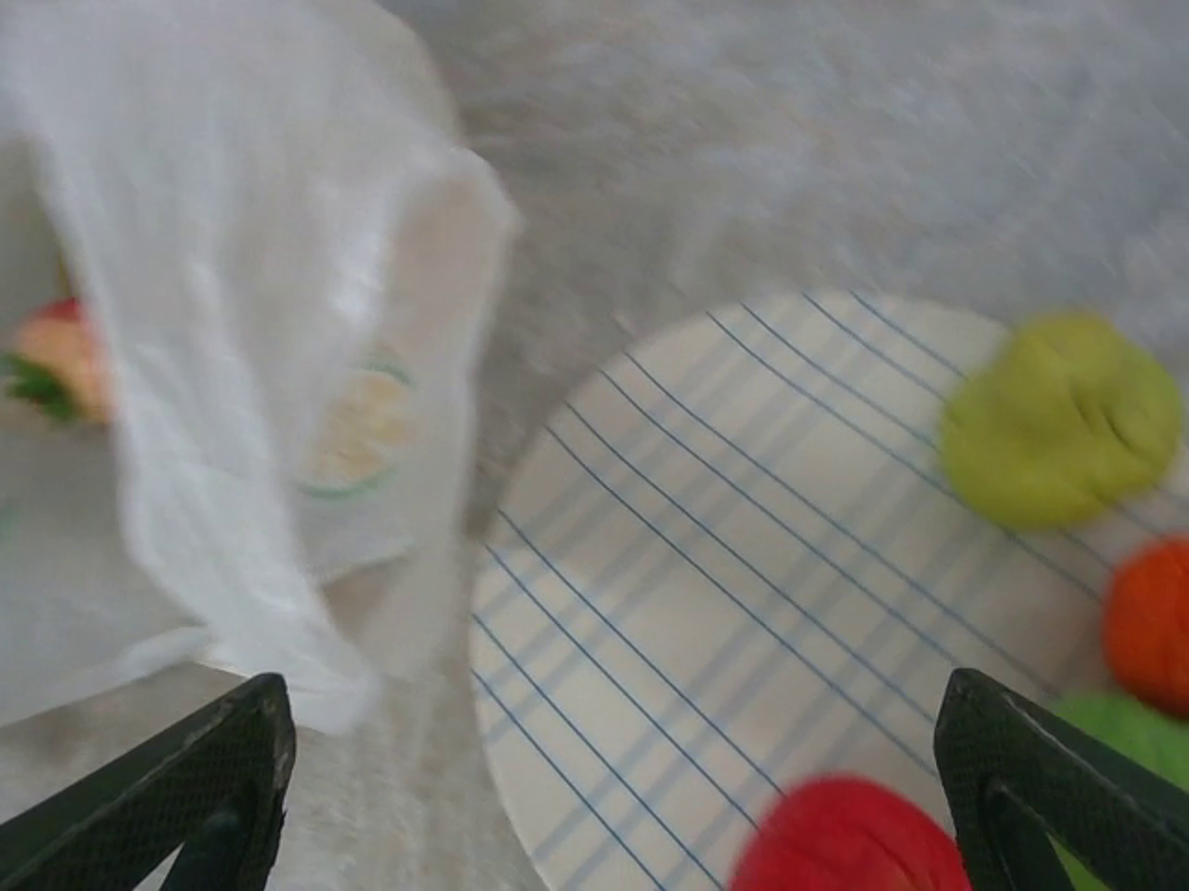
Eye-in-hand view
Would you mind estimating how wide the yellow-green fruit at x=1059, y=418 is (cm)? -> 6.5 cm.
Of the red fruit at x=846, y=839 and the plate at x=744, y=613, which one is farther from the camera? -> The plate.
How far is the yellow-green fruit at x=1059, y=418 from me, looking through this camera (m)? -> 0.192 m.
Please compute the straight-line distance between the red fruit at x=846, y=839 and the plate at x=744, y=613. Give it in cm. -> 8.7 cm.
